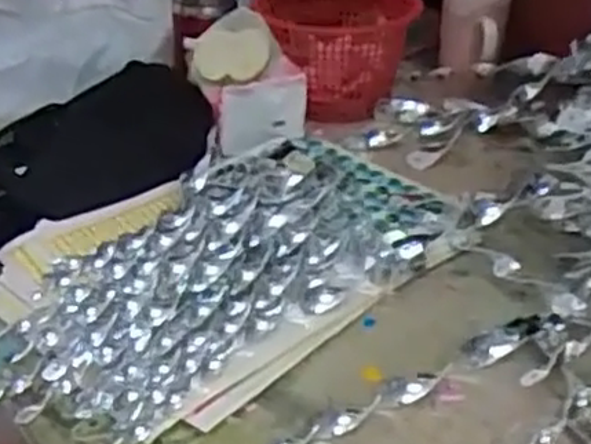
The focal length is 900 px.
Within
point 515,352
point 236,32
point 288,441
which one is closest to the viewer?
point 288,441

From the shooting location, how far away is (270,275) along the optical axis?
684mm

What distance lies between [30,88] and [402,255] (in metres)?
0.52

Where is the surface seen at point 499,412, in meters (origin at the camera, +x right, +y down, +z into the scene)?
(0.134, 0.126, 0.611)

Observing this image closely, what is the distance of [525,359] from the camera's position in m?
0.65

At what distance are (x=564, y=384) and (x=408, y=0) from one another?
53.7 cm

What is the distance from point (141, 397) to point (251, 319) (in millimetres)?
117

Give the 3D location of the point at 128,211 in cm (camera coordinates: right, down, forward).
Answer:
(-14.7, -0.9, 78.6)

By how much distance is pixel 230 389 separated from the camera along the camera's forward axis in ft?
2.00

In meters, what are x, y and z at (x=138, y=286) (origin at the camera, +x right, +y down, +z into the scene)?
(-0.111, 0.045, 0.635)

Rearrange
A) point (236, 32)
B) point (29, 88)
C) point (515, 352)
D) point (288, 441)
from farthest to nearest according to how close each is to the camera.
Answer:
point (29, 88) → point (236, 32) → point (515, 352) → point (288, 441)

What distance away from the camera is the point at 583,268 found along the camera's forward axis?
747 mm

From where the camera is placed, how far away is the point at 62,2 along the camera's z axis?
1.09 meters

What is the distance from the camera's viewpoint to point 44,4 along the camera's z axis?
1.07 meters

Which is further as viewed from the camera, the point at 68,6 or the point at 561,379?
the point at 68,6

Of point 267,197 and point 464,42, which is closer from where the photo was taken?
point 267,197

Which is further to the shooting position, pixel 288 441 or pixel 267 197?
pixel 267 197

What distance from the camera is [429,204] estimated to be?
2.633ft

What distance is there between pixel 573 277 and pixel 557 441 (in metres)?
0.21

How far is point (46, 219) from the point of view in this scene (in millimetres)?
767

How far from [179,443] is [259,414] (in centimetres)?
5.8

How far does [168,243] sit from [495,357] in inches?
9.81

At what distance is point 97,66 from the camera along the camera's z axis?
1036 mm
